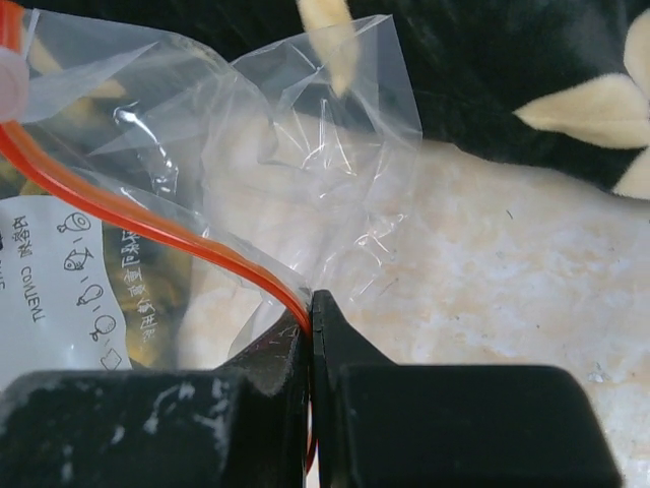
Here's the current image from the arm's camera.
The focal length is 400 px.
depth at point (386, 180):
319 millimeters.
point (489, 229) camera range:
294 millimeters.
point (225, 318) camera distance:
367 millimeters.
point (417, 306) z distance from camera:
300 millimeters.
depth order point (590, 166) vs point (407, 359) - farther:
Point (407, 359).
point (427, 116) observed depth:
273 millimeters.
